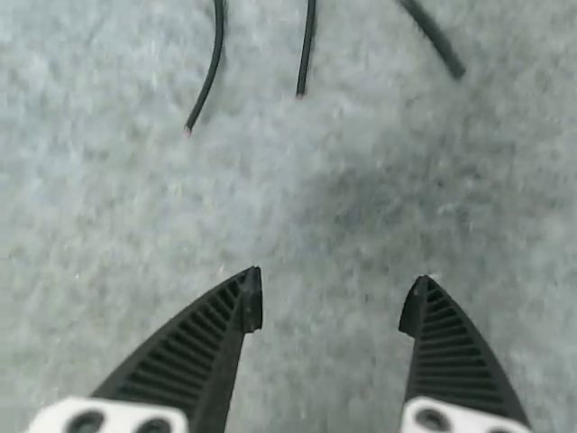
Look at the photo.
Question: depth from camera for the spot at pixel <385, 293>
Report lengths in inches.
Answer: 7.0 inches from the camera.

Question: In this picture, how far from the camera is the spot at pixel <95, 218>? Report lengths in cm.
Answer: Somewhere near 18.4 centimetres.

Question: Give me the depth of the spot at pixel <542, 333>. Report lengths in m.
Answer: About 0.174 metres from the camera.

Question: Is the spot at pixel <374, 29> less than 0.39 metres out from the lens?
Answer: yes

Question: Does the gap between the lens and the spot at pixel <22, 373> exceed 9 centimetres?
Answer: yes

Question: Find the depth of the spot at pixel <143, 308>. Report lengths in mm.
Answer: Depth: 184 millimetres.

